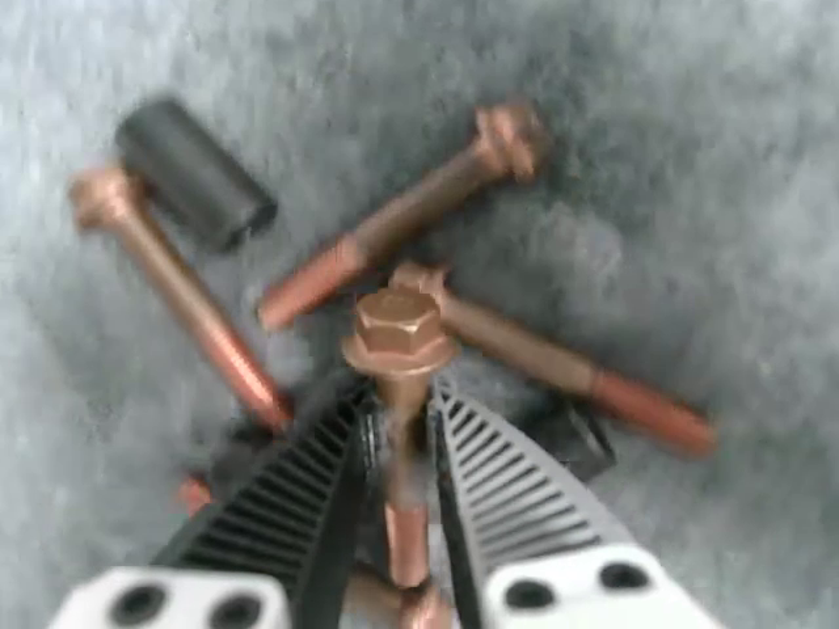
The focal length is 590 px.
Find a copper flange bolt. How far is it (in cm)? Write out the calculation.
Pixel: (502, 340)
Edge pixels: (394, 272), (710, 451)
Apparent size = √((710 − 394)² + (451 − 272)²) = 363 px
True size ≈ 7.8 cm
Depth = focal length × true size ÷ apparent size = 590 × 7.8 ÷ 363 = 12.7 cm
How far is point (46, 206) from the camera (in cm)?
15.0
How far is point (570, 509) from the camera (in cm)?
8.9
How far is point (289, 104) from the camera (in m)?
0.13
